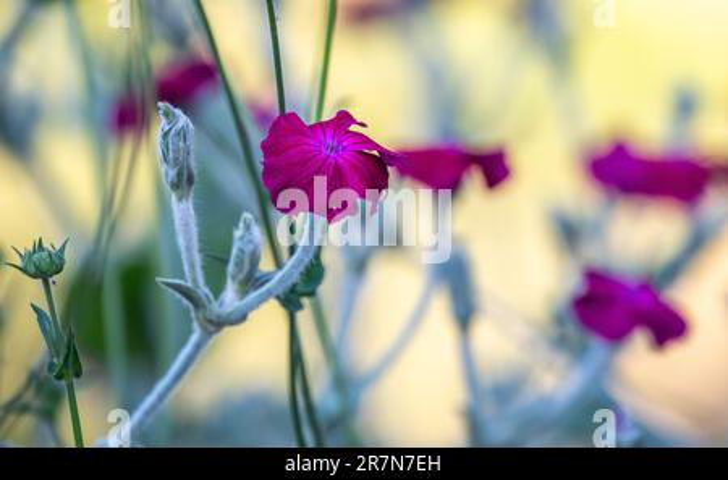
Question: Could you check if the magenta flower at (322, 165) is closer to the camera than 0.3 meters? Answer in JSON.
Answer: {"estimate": false}

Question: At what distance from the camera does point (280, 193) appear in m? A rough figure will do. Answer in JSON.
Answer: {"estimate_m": 0.42}

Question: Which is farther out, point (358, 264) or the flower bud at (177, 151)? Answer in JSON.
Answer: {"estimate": "point (358, 264)"}

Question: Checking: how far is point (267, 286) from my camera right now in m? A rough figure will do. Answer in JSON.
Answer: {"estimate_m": 0.42}

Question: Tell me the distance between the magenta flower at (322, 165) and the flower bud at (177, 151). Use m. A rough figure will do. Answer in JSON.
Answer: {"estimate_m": 0.03}

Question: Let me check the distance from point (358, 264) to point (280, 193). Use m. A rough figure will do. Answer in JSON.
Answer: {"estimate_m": 0.12}

